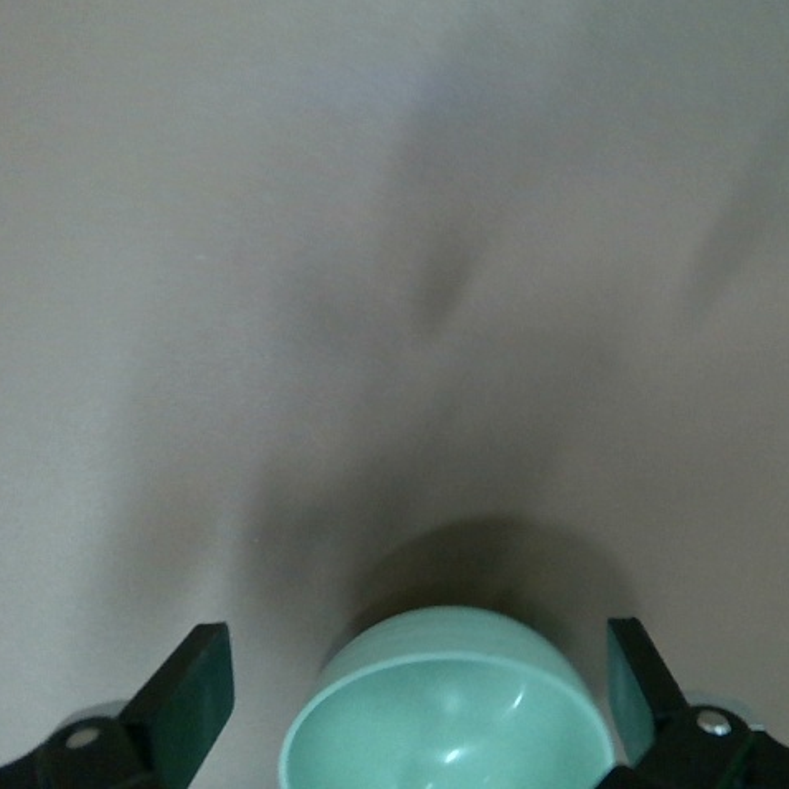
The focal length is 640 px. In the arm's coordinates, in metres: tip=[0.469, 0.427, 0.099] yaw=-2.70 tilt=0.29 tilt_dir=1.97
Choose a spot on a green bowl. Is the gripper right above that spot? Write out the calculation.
Green bowl: at (448, 697)
Where the gripper would land: (438, 440)
Error right in the picture ≈ 0.002 m
Error up in the picture ≈ -0.131 m
Picture right, in the arm's axes = (cos(yaw), sin(yaw)) = (cos(-2.70), sin(-2.70)) = (-0.904, -0.427)
Picture up, in the arm's axes = (-sin(yaw), cos(yaw)) = (0.427, -0.904)
Move = error right × picture right + error up × picture up = 0.002 × (-0.904, -0.427) + (-0.131) × (0.427, -0.904) = (-0.058, 0.118) m
Target = tip + move = (0.469, 0.427) + (-0.058, 0.118) = (0.411, 0.545) m
Length of the move = √((-0.058)² + 0.118²) = 0.131 m
Lined up (within 0.02 m)? 0.131 ≥ 0.02, so no
